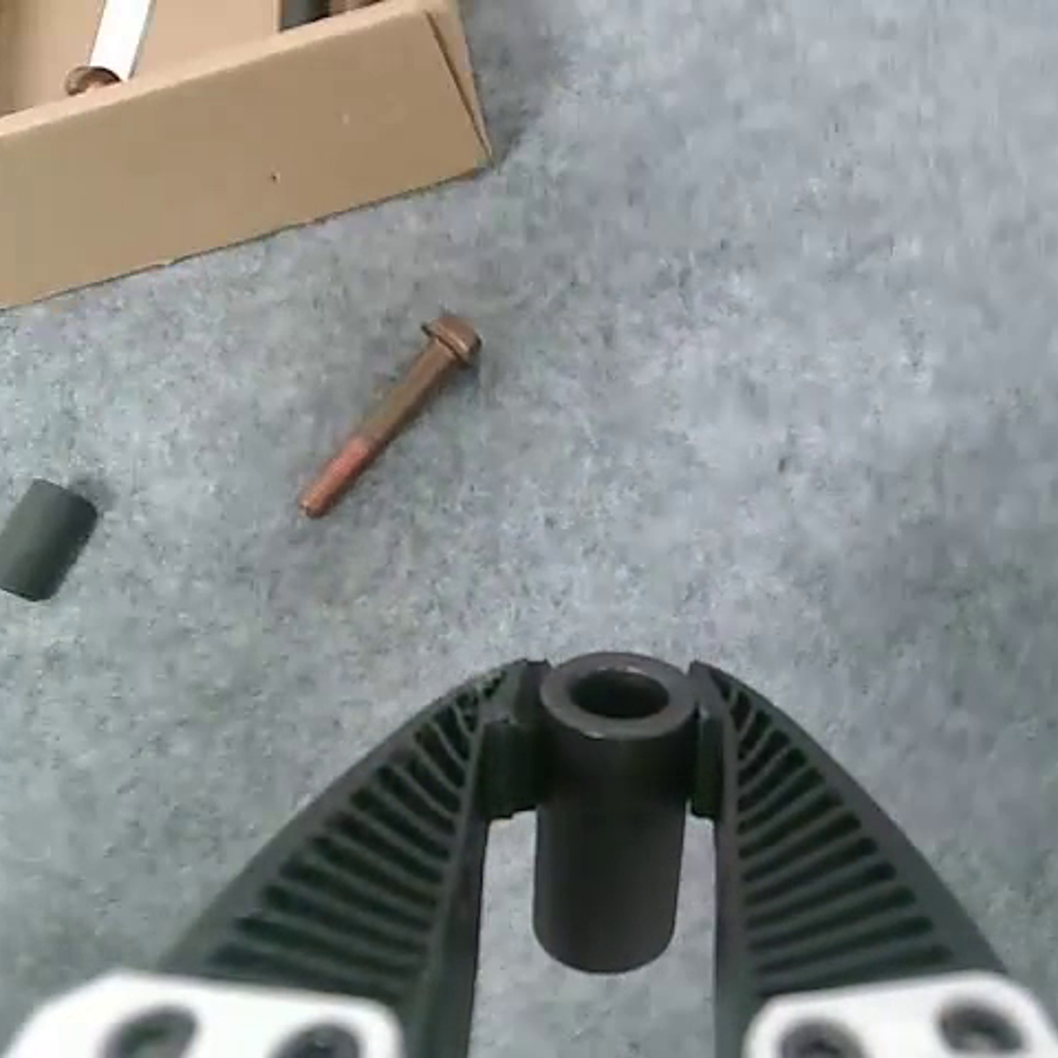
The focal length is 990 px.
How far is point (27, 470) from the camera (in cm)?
32.1
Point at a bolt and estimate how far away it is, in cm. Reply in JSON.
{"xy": [452, 347], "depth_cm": 30.2}
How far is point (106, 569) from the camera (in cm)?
30.5
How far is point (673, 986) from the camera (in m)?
0.246
